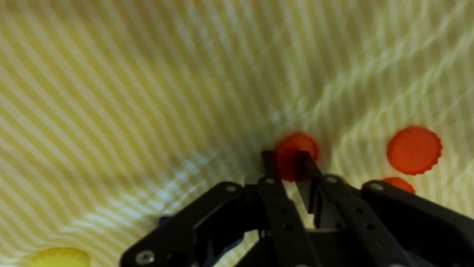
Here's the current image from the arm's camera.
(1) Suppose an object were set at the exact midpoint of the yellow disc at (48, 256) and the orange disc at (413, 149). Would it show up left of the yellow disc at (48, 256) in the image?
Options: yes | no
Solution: no
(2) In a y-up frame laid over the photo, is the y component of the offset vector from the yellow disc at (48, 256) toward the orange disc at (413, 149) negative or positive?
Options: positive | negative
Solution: positive
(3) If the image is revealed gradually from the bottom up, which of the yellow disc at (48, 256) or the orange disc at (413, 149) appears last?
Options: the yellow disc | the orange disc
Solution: the orange disc
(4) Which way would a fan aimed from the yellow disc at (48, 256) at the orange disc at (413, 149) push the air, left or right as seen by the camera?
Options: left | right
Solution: right
